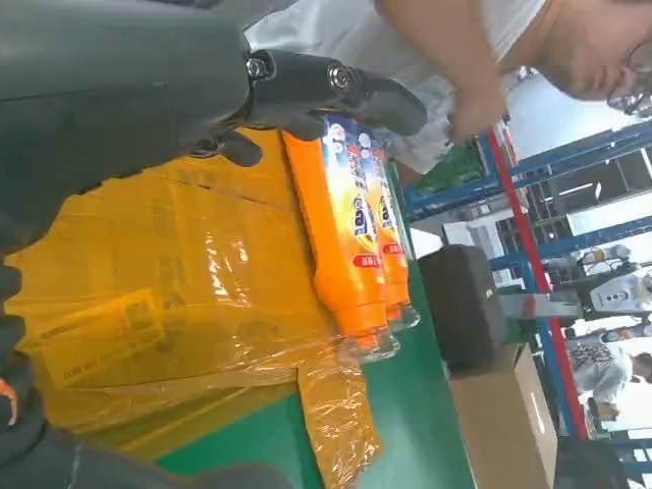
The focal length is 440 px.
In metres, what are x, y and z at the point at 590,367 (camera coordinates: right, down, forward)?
(1.771, 0.823, 2.869)

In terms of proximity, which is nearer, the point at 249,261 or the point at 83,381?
the point at 83,381

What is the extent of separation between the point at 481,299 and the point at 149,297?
2.140ft

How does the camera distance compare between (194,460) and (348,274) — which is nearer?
(194,460)

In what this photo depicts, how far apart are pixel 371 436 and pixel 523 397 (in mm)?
382

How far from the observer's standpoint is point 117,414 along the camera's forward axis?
0.806 ft

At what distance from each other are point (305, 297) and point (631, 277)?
2.925 meters

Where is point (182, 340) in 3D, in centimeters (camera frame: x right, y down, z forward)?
(-9.8, 6.6, 29.7)

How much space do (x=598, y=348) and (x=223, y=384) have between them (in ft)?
10.475

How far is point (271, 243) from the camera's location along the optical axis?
42.7cm

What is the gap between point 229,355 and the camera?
33.2 cm

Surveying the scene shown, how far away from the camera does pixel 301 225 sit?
1.589 ft

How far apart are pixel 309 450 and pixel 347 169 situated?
28.2 centimetres

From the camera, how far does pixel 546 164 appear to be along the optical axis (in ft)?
7.746

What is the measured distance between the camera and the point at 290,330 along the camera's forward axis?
1.355ft

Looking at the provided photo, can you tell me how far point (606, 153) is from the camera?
7.232ft

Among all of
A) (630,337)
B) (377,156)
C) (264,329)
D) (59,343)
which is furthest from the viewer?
(630,337)

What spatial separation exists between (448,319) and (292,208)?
0.453m

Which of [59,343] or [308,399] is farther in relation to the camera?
[308,399]

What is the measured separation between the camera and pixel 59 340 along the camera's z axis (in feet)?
0.750

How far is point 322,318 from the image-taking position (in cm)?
47.2

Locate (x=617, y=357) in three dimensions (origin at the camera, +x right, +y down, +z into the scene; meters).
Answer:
(1.922, 0.742, 2.814)

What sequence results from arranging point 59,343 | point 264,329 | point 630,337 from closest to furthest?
point 59,343
point 264,329
point 630,337
